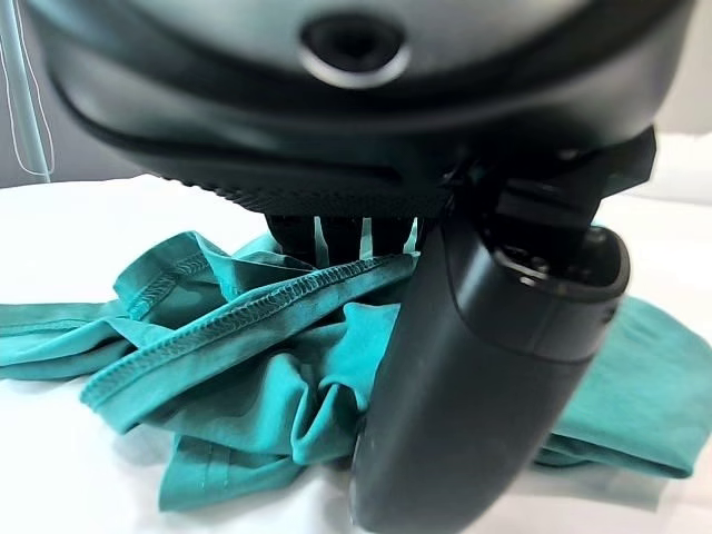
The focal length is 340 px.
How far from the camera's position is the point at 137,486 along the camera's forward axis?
12.5cm

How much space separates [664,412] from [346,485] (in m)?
0.114

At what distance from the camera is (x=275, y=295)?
110 millimetres

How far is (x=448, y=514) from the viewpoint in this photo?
0.254 feet

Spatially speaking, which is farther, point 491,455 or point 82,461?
point 82,461

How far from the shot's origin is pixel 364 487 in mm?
84

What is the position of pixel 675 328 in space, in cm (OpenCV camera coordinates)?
(14.7, 2.3, 16.3)

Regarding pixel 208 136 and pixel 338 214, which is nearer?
pixel 208 136

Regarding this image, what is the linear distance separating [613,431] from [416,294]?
9.2 centimetres

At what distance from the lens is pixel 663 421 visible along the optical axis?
11.5 centimetres

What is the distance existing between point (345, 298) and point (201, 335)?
0.048 m

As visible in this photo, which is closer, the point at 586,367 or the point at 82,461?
the point at 586,367

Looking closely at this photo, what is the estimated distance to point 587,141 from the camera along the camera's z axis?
5.6 cm

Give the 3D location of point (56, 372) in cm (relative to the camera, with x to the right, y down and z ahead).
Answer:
(-14.3, 4.2, 15.2)

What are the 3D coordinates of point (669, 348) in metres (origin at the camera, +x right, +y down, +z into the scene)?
(0.134, 0.031, 0.152)

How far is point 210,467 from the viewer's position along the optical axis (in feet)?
0.367

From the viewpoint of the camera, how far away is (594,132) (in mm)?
55

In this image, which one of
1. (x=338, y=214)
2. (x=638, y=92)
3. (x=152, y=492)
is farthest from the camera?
(x=152, y=492)

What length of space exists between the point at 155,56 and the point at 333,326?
0.087 meters

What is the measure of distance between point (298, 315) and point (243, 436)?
0.043 meters

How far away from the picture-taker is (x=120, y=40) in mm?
45

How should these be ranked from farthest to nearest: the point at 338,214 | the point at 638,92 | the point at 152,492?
the point at 152,492 → the point at 338,214 → the point at 638,92

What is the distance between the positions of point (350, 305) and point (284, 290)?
0.075 feet
